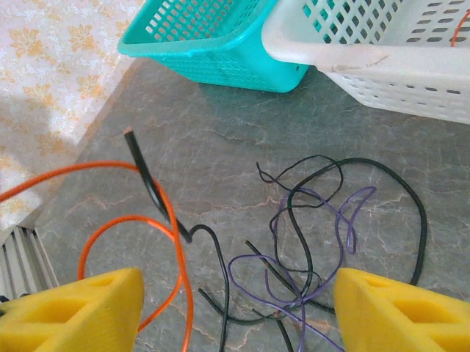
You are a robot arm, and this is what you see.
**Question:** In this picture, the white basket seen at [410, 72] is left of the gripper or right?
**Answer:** Right

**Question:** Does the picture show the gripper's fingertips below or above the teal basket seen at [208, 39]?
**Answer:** Below

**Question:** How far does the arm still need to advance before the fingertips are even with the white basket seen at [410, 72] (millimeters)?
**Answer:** 58 mm

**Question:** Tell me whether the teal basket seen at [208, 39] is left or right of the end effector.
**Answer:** Left

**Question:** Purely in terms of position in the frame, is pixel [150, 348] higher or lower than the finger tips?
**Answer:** Lower

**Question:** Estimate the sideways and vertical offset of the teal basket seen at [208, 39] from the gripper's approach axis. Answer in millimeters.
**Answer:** 23 mm to the left, 69 mm up

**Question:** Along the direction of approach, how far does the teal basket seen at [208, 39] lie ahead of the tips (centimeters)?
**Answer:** 17.5 cm

